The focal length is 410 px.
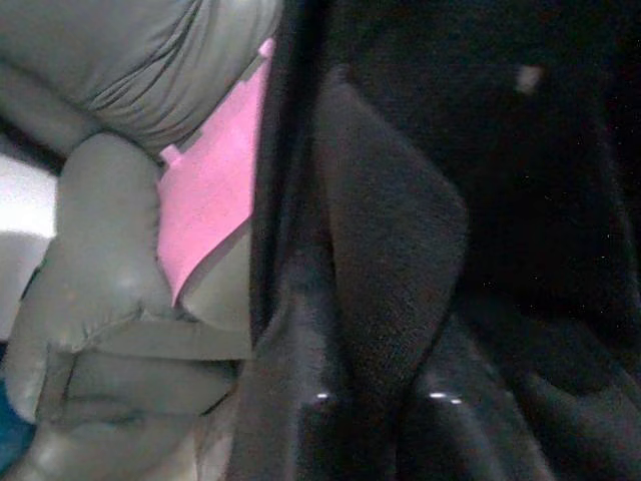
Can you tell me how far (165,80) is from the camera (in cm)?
91.7

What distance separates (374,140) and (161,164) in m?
1.028

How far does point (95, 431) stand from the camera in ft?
2.912

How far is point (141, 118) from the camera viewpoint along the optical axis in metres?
0.946

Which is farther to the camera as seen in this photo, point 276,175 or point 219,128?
point 219,128

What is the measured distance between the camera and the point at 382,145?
61 mm

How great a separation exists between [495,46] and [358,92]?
0.076 feet

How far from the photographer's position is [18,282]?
825 mm

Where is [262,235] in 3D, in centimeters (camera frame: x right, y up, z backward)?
(-1.5, 0.1, -10.3)

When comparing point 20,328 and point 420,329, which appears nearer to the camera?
point 420,329

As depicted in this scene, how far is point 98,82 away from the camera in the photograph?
910 millimetres

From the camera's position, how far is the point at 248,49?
0.925 m

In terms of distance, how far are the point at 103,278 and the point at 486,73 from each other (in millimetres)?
764

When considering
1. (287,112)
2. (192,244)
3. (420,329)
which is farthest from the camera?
(192,244)

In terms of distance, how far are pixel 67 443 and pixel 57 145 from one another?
2.297 ft

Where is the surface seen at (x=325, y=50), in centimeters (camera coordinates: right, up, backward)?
(0.0, 3.5, -7.6)

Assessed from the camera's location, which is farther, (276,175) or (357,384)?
(276,175)

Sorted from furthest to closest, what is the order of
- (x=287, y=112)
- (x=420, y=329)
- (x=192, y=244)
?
(x=192, y=244)
(x=287, y=112)
(x=420, y=329)

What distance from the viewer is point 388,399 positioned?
6.0cm

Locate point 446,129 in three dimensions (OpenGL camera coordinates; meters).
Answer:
(0.020, 0.018, -0.068)

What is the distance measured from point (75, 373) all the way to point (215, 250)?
38.6 cm

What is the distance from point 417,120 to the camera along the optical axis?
67 mm

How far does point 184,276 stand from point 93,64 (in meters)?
0.548
